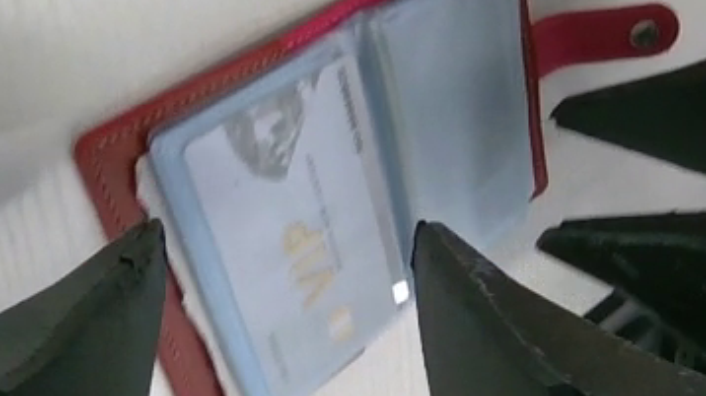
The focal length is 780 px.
Which direction, left or right, would the silvery-white credit card at (273, 176) need to go to end up on the other side of the wallet as seen by the camera? right
After rotating the photo 90 degrees counterclockwise, is the wallet higher or lower than the silvery-white credit card at (273, 176)? higher
